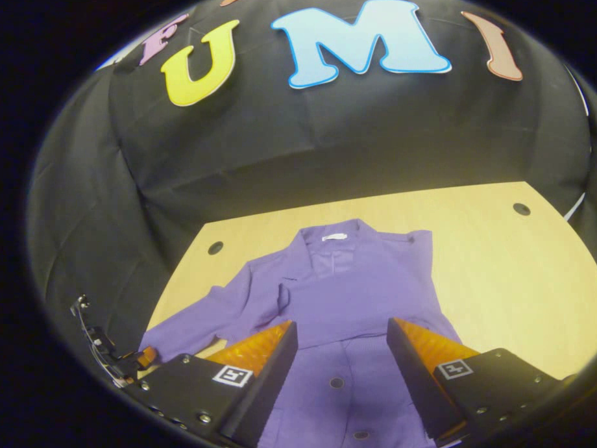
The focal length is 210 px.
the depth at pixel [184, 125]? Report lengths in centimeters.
50.5 cm or so.
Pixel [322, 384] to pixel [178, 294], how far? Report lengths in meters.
Best guess: 0.454 m.
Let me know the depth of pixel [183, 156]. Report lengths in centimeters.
About 58.4 cm from the camera.
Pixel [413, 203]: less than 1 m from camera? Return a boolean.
True
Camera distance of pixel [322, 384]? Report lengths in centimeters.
Its depth is about 20.5 cm.
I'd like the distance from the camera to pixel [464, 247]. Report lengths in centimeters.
That's 31.3 cm.
